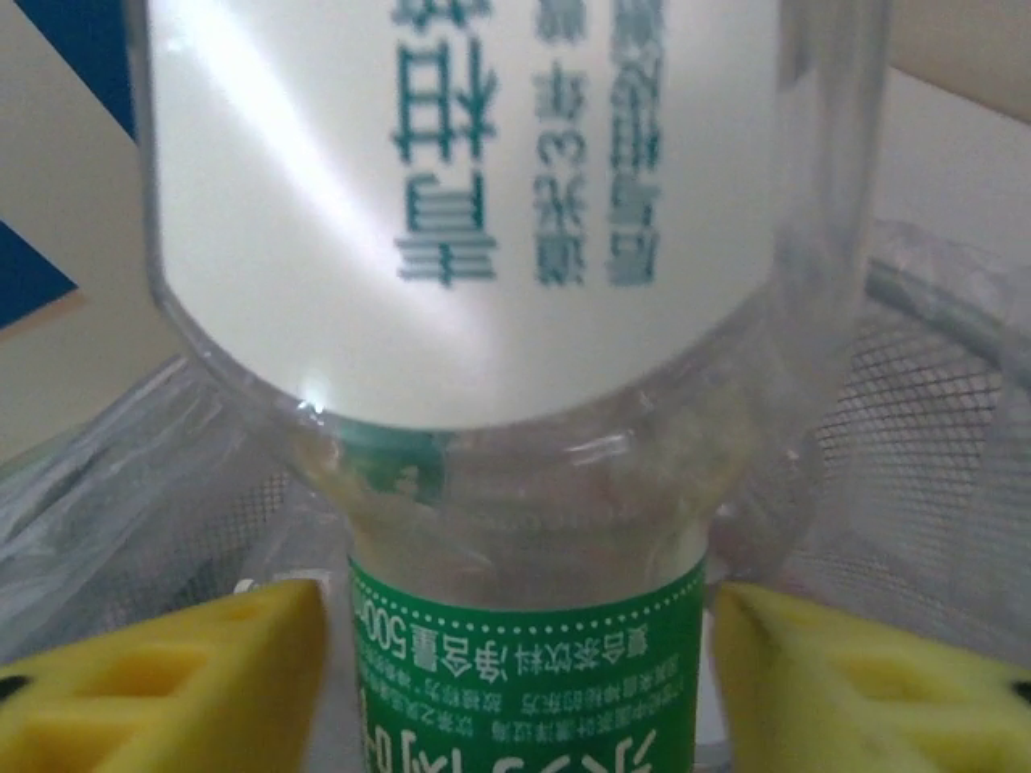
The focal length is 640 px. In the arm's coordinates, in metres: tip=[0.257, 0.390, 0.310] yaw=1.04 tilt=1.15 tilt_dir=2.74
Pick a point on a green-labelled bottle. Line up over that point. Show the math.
Green-labelled bottle: at (524, 678)
Going straight down, the gripper lands at: (521, 612)
Offset right in the picture ≈ 0.006 m
Offset up in the picture ≈ -0.014 m
Picture right, in the arm's axes = (cos(yaw), sin(yaw)) = (cos(1.04), sin(1.04)) = (0.506, 0.862)
Picture up, in the arm's axes = (-sin(yaw), cos(yaw)) = (-0.862, 0.506)
Move = offset right × picture right + offset up × picture up = 0.006 × (0.506, 0.862) + (-0.014) × (-0.862, 0.506) = (0.015, -0.002) m
Goal = tip + move = (0.257, 0.390) + (0.015, -0.002) = (0.272, 0.388) m
Distance to move = √(0.015² + (-0.002)²) = 0.015 m
Lined up already (within 0.02 m)? 0.015 < 0.02, so yes
